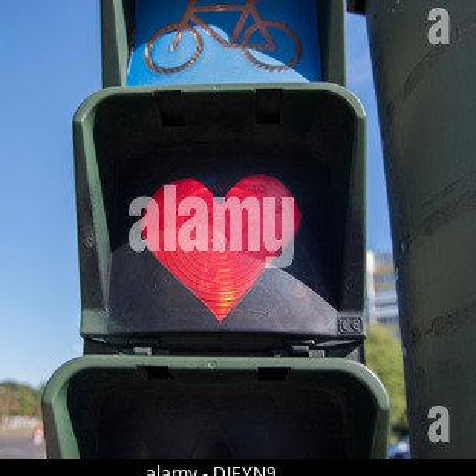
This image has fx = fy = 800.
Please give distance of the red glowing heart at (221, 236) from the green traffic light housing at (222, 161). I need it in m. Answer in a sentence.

I get 0.076 m.

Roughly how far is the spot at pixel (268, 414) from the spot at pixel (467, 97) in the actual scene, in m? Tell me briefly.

Roughly 0.377 m.

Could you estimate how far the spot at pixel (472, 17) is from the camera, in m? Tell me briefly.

0.807 m or so.

